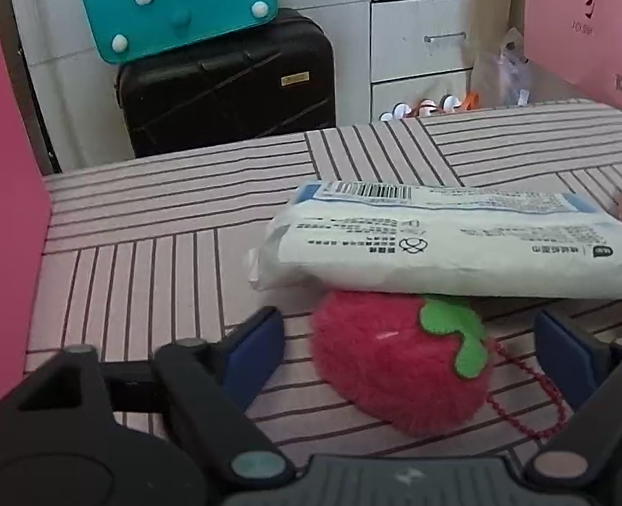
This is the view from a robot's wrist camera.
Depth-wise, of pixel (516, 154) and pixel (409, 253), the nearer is pixel (409, 253).
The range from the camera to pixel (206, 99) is 73.1 centimetres.
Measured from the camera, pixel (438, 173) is 25.4 centimetres away.
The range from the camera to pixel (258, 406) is 16.7 centimetres.
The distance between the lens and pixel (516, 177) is 24.9 centimetres.
